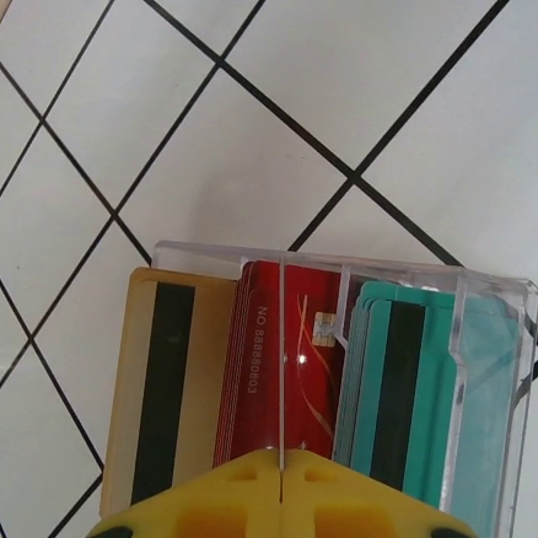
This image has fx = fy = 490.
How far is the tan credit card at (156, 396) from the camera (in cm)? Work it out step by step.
Physical span ~ 3.5 cm
Edge pixels: (114, 391), (219, 404)
Span in pixels = sqrt((219 - 114)**2 + (404 - 391)**2) = 106 px
Depth = focal length * physical span / span in pixels = 490 * 3.5 / 106 = 16.2 cm
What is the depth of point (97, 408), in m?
0.27
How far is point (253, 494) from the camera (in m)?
0.07
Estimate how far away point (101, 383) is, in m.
0.27
